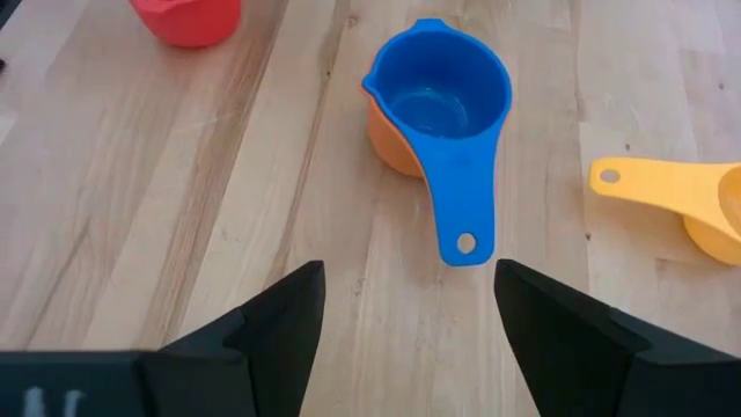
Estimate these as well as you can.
Would a move to the left bring the gripper in line with the blue cup @ [440, 99]?
No.

Work out how far left or right the yellow cup @ [684, 203] is from the claw. Use inches. A rough figure will do. Use a full sentence.
The left-right offset of the yellow cup @ [684, 203] with respect to the end effector is 7 in to the right.

How far does the arm still need to advance before the fingertips are even with the yellow cup @ [684, 203]? Use inches. A rough figure will do. Use a full sentence.
Ignoring sideways offset, the yellow cup @ [684, 203] is ahead of the fingertips along the tool axis by 4 in.

How far must you still advance to be level with the orange cup @ [382, 138]? Use inches. A rough figure will do. Use a full sentence.
Looking down the gripper's axis, the fingertips are behind the orange cup @ [382, 138] by 5 in.

15 in forward along the gripper axis — would that still leave it short of the blue cup @ [440, 99]?
No.

